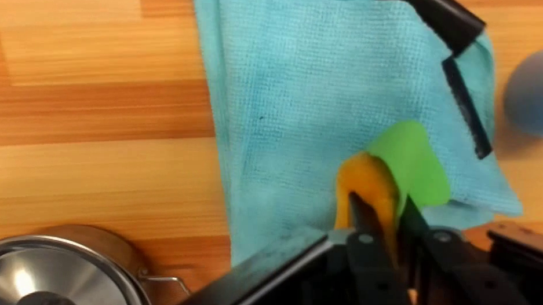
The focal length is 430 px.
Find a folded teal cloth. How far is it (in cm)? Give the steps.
Pixel: (313, 81)
Opposite edges: (213, 116), (447, 82)
Span in the image = √((447 − 213)² + (116 − 82)²) = 236 px
True span ≈ 11.8 cm
Distance = focal length × true span / span in the image = 430 × 11.8 / 236 = 21.5 cm
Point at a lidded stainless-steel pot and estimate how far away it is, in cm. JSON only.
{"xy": [58, 289], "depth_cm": 21.8}
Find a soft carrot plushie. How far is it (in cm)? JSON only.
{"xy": [368, 171], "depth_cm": 16.2}
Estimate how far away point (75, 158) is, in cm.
22.7
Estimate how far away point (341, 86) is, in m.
0.213
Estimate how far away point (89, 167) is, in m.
0.229
